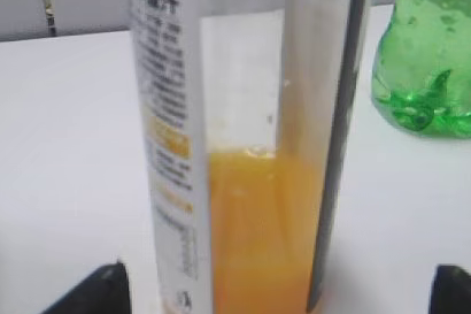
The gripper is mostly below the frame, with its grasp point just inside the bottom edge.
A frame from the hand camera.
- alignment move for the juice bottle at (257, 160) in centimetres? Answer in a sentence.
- You point straight at the juice bottle at (257, 160) after moving 0.5 cm left and 2.9 cm up.
